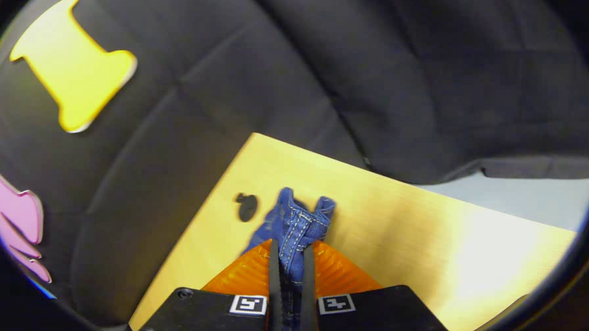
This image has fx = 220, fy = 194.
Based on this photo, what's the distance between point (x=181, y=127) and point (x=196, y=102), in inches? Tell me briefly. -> Somewhere around 2.4 in.
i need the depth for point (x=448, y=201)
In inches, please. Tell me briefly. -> Somewhere near 8.1 in.
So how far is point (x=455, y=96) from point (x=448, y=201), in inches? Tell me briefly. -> That's roughly 14.7 in.
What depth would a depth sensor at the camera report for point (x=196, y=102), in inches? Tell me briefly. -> 14.0 in.
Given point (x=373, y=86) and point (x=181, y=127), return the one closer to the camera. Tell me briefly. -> Point (x=181, y=127) sits closer.
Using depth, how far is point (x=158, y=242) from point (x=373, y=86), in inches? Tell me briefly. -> About 27.5 in apart.
